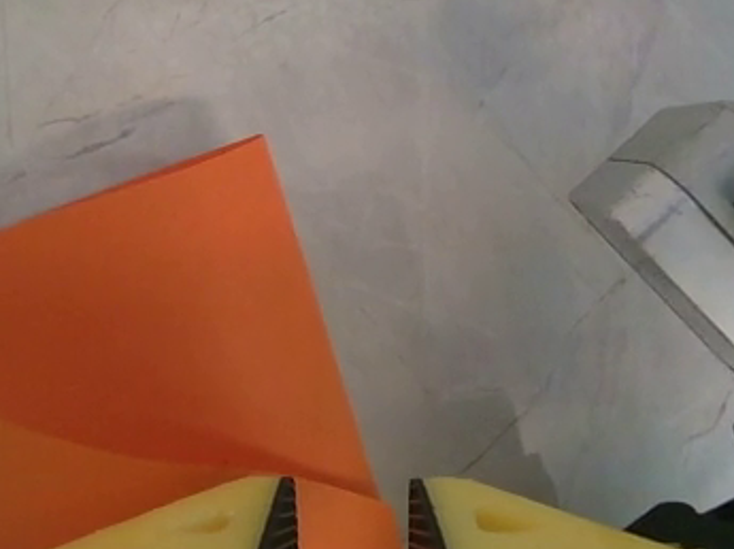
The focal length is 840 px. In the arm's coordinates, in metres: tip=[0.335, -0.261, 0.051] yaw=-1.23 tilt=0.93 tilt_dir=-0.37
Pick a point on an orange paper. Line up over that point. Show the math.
Orange paper: at (103, 352)
Spot straight below the gripper: (194, 491)
Offset right in the picture: about -0.016 m
Offset up in the picture: about 0.020 m
Picture right, in the arm's axes = (cos(yaw), sin(yaw)) = (cos(-1.23), sin(-1.23)) = (0.334, -0.942)
Picture up, in the arm's axes = (-sin(yaw), cos(yaw)) = (0.942, 0.334)
Move = offset right * picture right + offset up * picture up = -0.016 * (0.334, -0.942) + 0.020 * (0.942, 0.334) = (0.013, 0.022) m
Target = tip + move = (0.335, -0.261) + (0.013, 0.022) = (0.348, -0.239) m
Distance to move = sqrt(0.013^2 + 0.022^2) = 0.026 m
Lined up before the move (within 0.02 m)? 0.026 >= 0.02, so no
